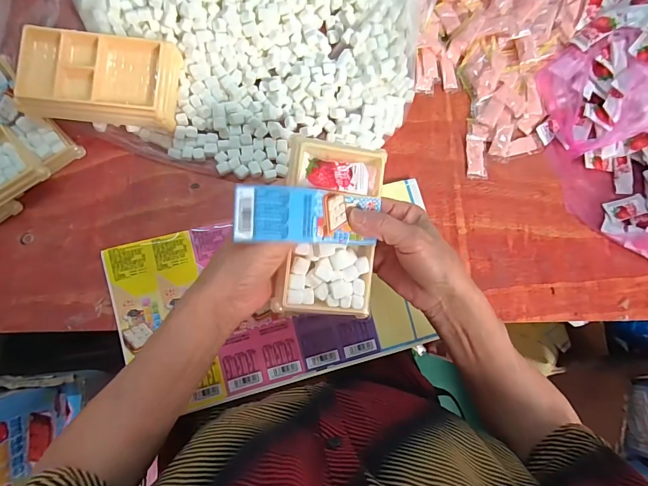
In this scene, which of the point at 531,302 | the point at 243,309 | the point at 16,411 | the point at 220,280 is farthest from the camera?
the point at 531,302

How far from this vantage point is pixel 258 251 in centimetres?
25.0

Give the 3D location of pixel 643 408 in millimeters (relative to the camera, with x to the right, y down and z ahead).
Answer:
(649, 336, 770)

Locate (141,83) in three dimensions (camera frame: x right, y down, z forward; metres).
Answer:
(-0.181, -0.157, 0.358)

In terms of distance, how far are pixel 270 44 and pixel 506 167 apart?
306 mm

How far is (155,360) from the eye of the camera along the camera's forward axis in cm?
25.5

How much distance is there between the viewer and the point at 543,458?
0.301m

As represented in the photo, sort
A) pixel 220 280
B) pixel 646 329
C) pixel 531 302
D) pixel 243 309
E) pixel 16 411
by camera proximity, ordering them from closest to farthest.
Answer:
pixel 220 280
pixel 243 309
pixel 16 411
pixel 531 302
pixel 646 329

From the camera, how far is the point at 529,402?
308 mm

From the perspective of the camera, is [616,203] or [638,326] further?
[638,326]

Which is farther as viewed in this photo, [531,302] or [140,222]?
[531,302]

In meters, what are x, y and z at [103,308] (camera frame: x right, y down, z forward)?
(-0.215, 0.064, 0.354)

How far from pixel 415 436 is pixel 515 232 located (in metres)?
0.269

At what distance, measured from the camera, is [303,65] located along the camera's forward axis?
1.350ft

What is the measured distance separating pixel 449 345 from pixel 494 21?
390 millimetres

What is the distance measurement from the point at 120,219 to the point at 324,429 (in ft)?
0.923

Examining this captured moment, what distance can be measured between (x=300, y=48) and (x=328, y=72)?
44mm

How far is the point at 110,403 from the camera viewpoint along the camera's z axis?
0.253 metres

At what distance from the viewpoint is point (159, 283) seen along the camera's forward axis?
362mm

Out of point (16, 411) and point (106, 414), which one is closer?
point (106, 414)

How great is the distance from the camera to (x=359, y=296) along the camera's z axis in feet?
0.972

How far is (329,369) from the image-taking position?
0.385 meters

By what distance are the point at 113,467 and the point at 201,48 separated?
0.382m
